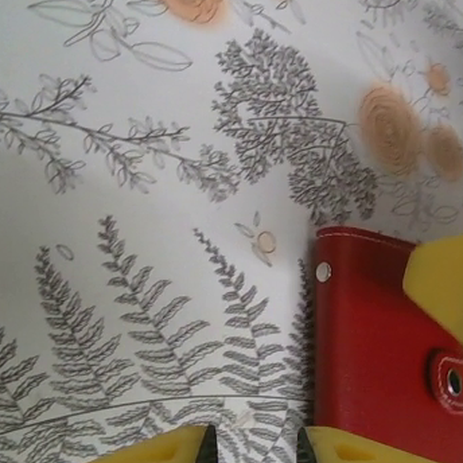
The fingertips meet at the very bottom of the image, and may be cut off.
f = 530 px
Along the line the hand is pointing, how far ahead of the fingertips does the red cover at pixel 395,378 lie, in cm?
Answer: 7 cm along the approach axis.
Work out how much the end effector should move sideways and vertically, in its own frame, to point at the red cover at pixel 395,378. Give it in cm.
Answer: The gripper should go 5 cm to the right and 4 cm down.
